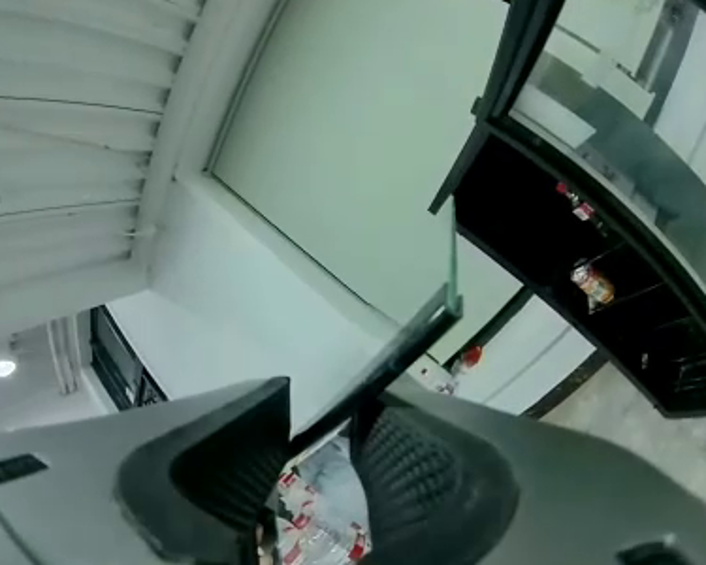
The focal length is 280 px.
For this image, is pixel (437, 258) less than 190 centimetres away from the camera?
Yes.
Tell me how far into the scene pixel (221, 343) sits, measured from the camera. No need to be exact. Tell me briefly.
Pixel (221, 343) has a depth from the camera of 204 centimetres.
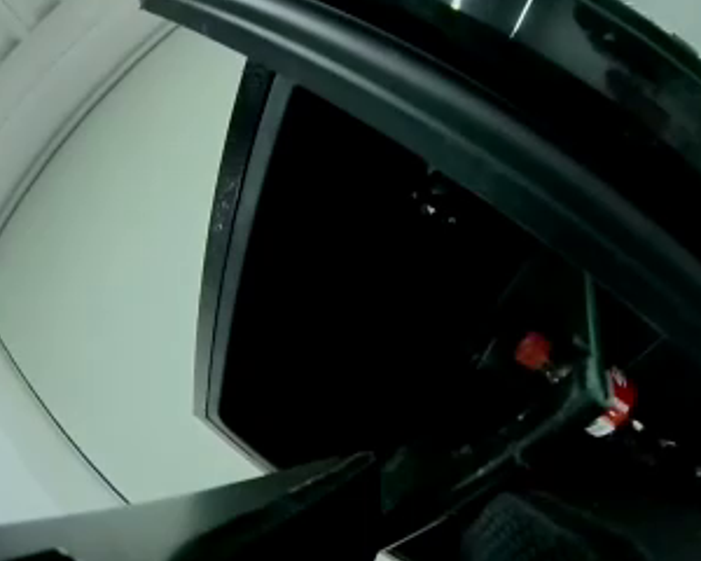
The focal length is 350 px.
For this image, is pixel (125, 426) less than 40 centimetres away from the camera?
No.
Tell me how far into the scene pixel (223, 365) sits, measured from the camera. No need to be exact. Tell me briefly.
Pixel (223, 365) has a depth from the camera of 28 centimetres.
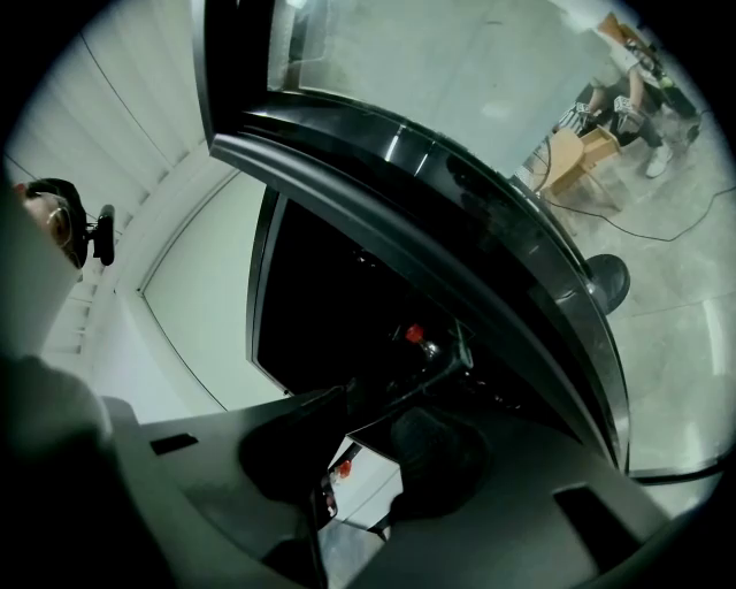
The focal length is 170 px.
For this image, is pixel (260, 395) less than 200 centimetres away from the camera?
Yes.
Tell me how far into the scene pixel (234, 347) sits, measured from the camera. No need to be exact. Tell me briefly.
Pixel (234, 347) has a depth from the camera of 89 centimetres.
